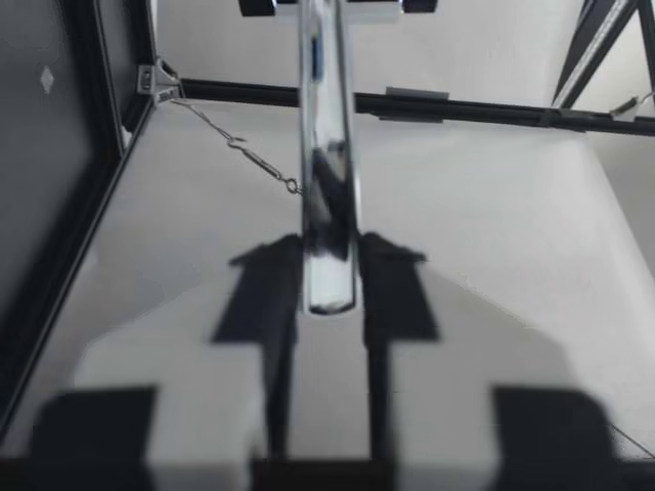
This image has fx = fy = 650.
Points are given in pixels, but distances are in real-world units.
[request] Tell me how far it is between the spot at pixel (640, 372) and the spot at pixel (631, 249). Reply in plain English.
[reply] Measured point to point, the spot at pixel (640, 372) and the spot at pixel (631, 249) are 18.0 centimeters apart.
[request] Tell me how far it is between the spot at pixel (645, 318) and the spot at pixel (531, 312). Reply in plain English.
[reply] Measured point to point, the spot at pixel (645, 318) and the spot at pixel (531, 312) are 12.4 centimeters apart.
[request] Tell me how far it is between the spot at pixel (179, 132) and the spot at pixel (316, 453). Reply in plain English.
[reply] Measured point to point, the spot at pixel (179, 132) and the spot at pixel (316, 453) are 46.8 centimeters apart.
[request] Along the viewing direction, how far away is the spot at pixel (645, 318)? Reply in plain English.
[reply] From the lens, the spot at pixel (645, 318) is about 69.0 centimeters away.
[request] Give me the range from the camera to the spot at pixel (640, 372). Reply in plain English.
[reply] From where the picture was taken, the spot at pixel (640, 372) is about 63.8 centimeters away.
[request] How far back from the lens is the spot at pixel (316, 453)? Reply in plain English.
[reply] In camera coordinates, the spot at pixel (316, 453) has a depth of 55.2 centimeters.
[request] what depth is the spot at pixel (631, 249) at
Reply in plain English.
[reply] Relative to the camera, the spot at pixel (631, 249) sits at a depth of 76.0 centimeters.
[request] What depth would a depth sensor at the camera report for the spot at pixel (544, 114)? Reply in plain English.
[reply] Seen from the camera, the spot at pixel (544, 114) lies at a depth of 91.2 centimeters.
